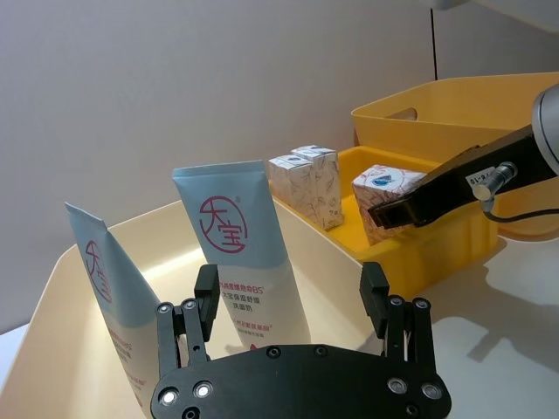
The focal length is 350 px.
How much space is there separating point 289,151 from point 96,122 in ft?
0.84

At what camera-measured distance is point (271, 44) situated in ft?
1.49

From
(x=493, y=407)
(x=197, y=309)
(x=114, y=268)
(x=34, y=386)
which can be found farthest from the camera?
(x=34, y=386)

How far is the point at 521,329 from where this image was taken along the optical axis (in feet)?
0.84

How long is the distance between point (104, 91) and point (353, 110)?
0.34m

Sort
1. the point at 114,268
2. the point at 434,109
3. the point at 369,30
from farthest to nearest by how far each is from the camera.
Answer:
the point at 434,109, the point at 369,30, the point at 114,268

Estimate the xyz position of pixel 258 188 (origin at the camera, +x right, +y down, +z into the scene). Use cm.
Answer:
(-1.1, -1.2, 18.9)

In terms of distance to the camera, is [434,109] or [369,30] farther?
[434,109]

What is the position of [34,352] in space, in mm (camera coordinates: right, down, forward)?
(-193, 112, 269)

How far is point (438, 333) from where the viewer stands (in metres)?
0.27

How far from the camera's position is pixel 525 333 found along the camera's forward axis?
9.91 inches

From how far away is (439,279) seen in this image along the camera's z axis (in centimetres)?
31.9

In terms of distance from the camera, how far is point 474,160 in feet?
0.68

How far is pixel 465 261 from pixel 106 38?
0.45 metres

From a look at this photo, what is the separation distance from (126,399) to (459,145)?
39.0 cm

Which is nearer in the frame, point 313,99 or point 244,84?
point 244,84

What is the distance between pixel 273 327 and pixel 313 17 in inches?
16.46

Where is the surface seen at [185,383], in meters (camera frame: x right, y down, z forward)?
(-0.030, 0.056, 0.111)

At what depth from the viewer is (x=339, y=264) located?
0.902 feet

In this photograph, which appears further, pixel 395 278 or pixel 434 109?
pixel 434 109

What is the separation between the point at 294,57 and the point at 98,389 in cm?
44.5

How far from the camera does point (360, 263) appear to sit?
261mm

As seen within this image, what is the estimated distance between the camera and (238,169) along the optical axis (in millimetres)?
193
